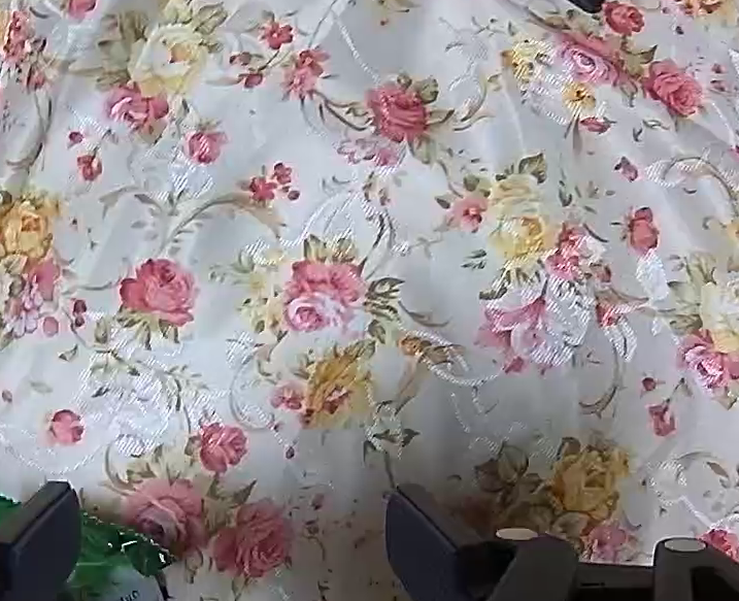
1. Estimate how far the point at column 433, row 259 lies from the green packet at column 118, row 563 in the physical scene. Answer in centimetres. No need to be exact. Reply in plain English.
Estimated: 15 centimetres.
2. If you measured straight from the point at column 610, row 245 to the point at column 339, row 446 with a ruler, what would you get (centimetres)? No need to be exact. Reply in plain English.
It's about 11 centimetres.
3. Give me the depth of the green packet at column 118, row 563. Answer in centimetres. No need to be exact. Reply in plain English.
24 centimetres, roughly.
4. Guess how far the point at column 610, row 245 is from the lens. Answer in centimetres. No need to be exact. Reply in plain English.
The depth is 26 centimetres.
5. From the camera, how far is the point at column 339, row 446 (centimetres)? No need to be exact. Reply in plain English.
Somewhere near 24 centimetres.
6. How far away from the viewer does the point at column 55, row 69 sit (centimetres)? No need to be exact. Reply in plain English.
Its depth is about 25 centimetres.
